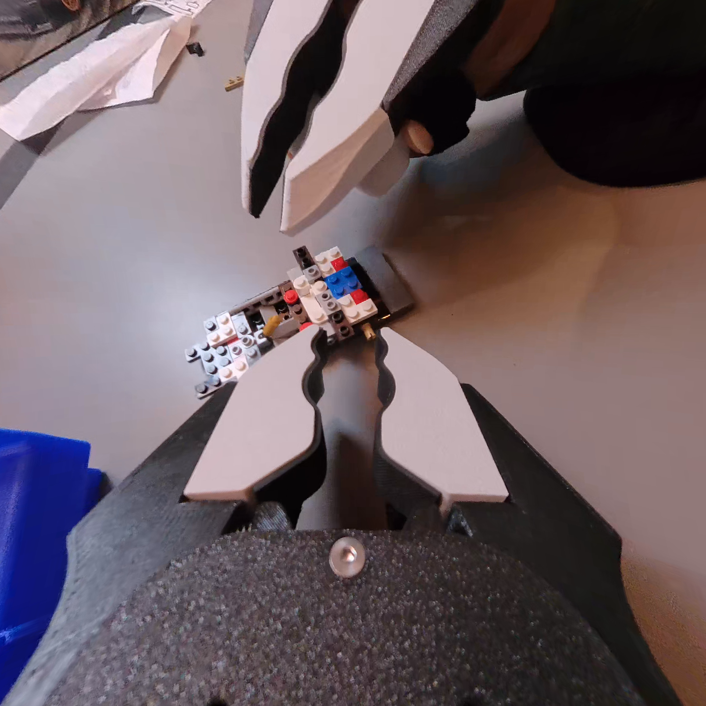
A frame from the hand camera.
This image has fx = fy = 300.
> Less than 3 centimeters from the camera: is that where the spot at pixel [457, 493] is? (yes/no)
No
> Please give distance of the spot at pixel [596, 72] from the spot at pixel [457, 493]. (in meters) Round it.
Approx. 0.24 meters
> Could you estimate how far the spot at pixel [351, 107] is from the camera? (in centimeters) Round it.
Approx. 10 centimeters
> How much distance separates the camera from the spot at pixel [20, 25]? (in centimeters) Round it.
Approx. 34 centimeters
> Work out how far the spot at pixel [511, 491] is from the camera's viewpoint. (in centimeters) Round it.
Approx. 6 centimeters
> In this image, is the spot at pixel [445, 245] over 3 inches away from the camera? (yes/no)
Yes
